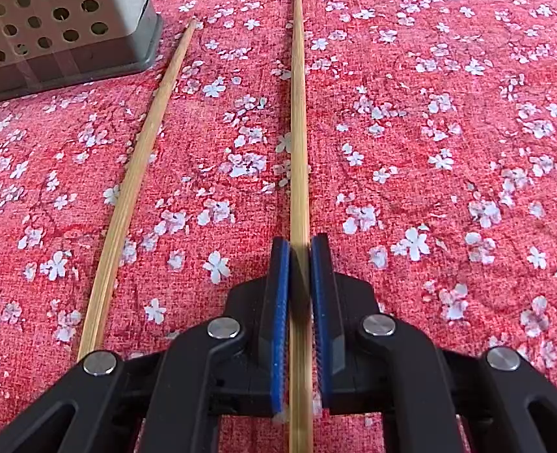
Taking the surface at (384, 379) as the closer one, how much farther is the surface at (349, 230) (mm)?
Roughly 62 mm
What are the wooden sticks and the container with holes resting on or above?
They are over a red cloth printed with white flowers.
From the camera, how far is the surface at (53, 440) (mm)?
Roughly 58 mm
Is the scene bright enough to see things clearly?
Yes, the scene is brightly and evenly lit, and things are easy to make out.
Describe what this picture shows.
A black gripper with blue-edged fingers is closed around a thin wooden stick above a red cloth with white flowers, with another wooden stick to the left and part of a plastic container with holes at the top left.
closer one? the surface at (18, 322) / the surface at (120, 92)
The surface at (18, 322)
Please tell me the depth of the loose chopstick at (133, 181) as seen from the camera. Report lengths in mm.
Roughly 155 mm
